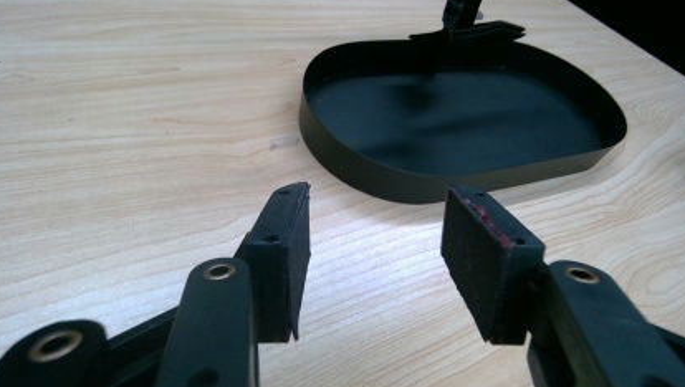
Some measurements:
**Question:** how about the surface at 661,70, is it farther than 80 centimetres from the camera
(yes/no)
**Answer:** No

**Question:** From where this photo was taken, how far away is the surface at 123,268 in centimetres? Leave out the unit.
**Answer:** 17.8

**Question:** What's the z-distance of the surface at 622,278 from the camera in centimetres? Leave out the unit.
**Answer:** 23.9

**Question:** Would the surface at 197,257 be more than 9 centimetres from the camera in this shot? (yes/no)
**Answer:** Yes

